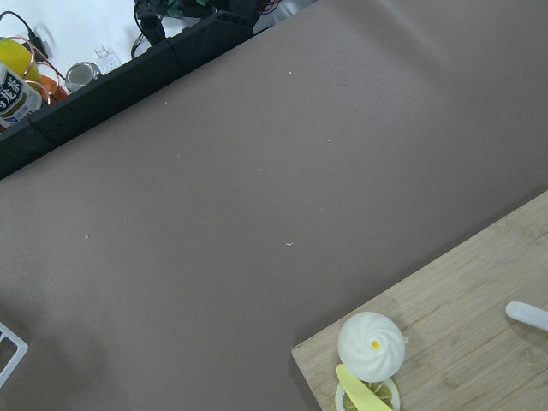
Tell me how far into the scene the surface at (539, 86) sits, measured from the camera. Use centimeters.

46.0 cm

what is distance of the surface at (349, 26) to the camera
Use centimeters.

51.4 cm

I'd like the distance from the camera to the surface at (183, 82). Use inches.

20.2 in

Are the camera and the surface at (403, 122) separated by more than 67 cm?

No

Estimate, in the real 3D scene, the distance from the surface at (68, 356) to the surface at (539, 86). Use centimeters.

60.5 cm

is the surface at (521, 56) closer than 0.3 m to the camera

No

